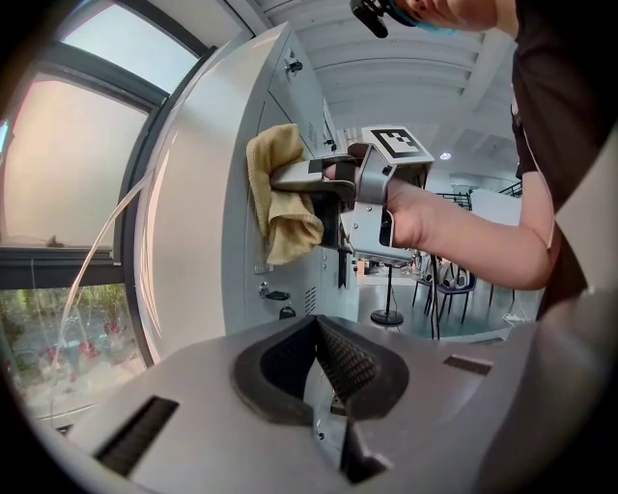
[request] Could you estimate how far the surface at (x=210, y=334) is from the camera in centimeters? No need to be exact.
[reply] 13 cm
[request] Using depth, how far is the surface at (x=210, y=334) from the surface at (x=412, y=155) in centimeters? No need to be exact.
[reply] 29 cm
[request] Tell me how much more distant the surface at (x=281, y=299) is than the surface at (x=400, y=228). Use centimeters. No need to be exact.
[reply] 4 cm
